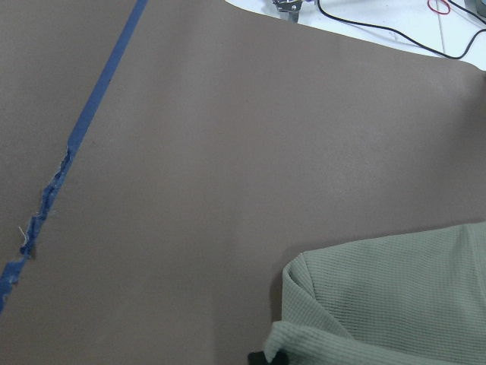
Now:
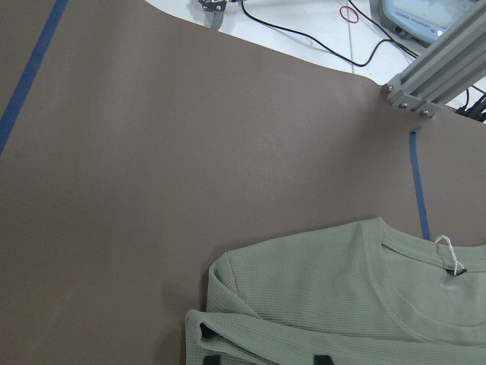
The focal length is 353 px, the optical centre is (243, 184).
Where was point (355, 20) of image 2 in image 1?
[445, 11]
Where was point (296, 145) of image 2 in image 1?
[383, 137]
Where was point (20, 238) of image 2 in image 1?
[93, 226]
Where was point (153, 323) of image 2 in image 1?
[221, 325]
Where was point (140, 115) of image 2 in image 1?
[213, 107]
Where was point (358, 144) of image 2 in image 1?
[459, 136]
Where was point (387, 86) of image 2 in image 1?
out of view
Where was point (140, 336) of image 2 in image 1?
[208, 338]
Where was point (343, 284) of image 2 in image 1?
[446, 298]
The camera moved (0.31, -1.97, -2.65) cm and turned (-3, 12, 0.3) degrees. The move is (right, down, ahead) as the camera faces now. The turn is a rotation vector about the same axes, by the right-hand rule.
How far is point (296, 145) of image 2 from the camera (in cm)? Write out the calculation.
Same point in image 1: (383, 137)
Lens distortion: small
Without the rotation = (383, 137) rotated by (3, -12, -0.3) degrees = (303, 121)
Shift in y = 121 - 145 = -24 px
Pixels from centre = 121 - 184 = -63 px
Depth = (focal length * move down - pixels from centre * move ahead) / shift = (353 * (-1.97) - (-63) * (-2.65)) / (-24) = (-695.41 - 166.95) / (-24) = -862.36 / (-24) = 35.9 cm
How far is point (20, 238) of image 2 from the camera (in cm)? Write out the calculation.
Same point in image 1: (93, 226)
Lens distortion: small
Without the rotation = (93, 226) rotated by (3, -12, -0.3) degrees = (-3, 212)
Shift in y = 212 - 238 = -26 px
Pixels from centre = 212 - 184 = 28 px
Depth = (focal length * move down - pixels from centre * move ahead) / shift = (353 * (-1.97) - 28 * (-2.65)) / (-26) = (-695.41 - (-74.2)) / (-26) = -621.21 / (-26) = 23.9 cm
